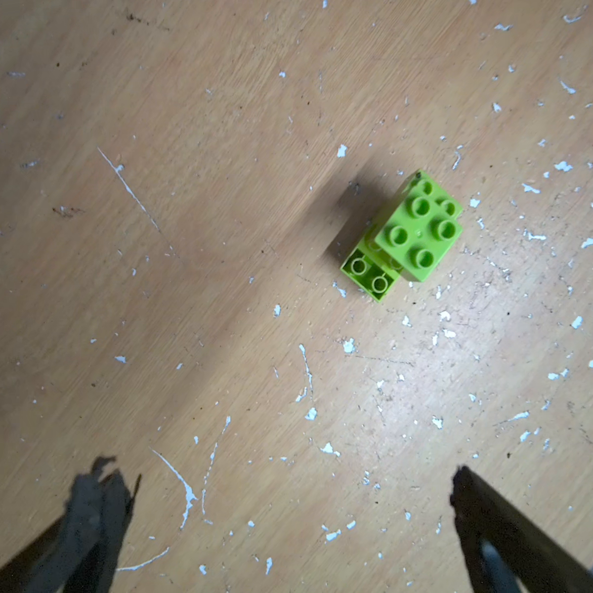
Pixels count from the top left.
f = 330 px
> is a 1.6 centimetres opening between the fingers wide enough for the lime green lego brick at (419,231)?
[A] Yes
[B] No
[B]
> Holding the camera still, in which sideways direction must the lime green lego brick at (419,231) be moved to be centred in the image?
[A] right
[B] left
[B]
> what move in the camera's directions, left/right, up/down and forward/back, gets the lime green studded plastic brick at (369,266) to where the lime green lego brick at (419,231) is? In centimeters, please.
right 1.2 centimetres, up 1.2 centimetres and back 4.5 centimetres
